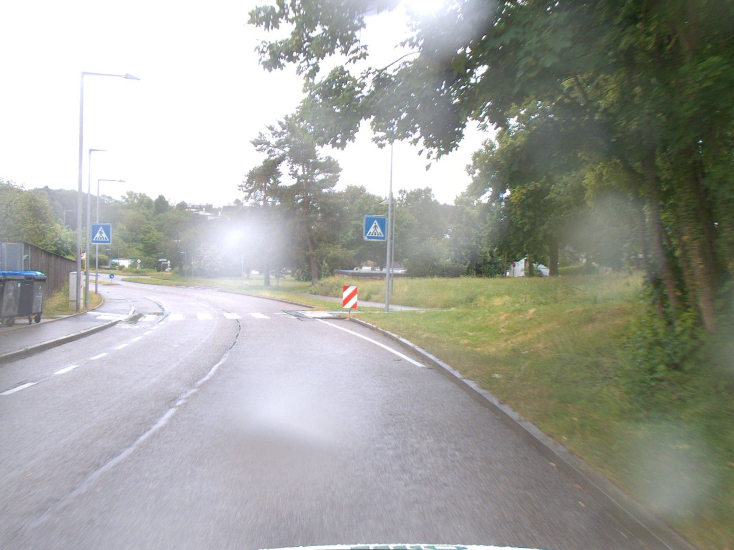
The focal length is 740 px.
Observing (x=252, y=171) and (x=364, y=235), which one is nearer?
(x=364, y=235)

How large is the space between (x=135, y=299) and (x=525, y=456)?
87.4 ft

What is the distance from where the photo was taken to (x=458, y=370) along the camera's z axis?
36.3ft

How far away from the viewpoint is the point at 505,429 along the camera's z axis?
24.1ft

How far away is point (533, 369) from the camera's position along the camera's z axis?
10723 mm

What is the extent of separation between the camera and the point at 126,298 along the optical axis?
3056 centimetres

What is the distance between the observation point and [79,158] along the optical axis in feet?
86.1

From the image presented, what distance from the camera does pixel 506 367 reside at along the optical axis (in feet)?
35.6

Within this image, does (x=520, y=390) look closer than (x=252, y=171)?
Yes

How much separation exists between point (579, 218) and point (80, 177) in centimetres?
2499

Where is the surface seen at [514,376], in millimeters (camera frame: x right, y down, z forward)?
(1923, 1262, 9702)

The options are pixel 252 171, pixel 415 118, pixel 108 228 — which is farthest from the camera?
pixel 252 171

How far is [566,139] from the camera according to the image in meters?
8.51

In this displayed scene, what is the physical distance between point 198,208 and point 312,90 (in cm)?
1982

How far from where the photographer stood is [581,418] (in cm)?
705

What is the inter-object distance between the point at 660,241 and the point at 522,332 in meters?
7.58

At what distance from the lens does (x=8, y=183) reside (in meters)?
33.5

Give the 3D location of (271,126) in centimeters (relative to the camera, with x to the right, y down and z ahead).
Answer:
(-876, -1302, 6807)

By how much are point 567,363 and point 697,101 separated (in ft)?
11.4

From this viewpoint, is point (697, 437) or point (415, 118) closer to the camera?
point (697, 437)

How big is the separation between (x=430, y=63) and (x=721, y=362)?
428cm

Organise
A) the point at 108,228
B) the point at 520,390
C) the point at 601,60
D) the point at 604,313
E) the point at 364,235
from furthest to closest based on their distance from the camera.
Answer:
the point at 108,228 > the point at 364,235 > the point at 604,313 > the point at 520,390 > the point at 601,60

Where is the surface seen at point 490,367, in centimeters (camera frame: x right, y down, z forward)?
(178, 128, 1071)
